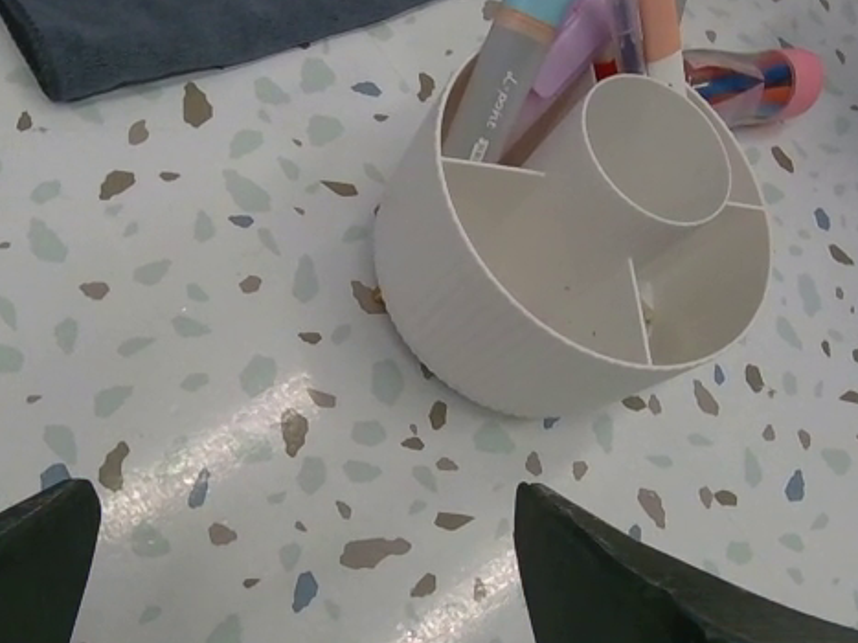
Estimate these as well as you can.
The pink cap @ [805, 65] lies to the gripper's right.
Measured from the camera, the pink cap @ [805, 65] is 42.2 cm away.
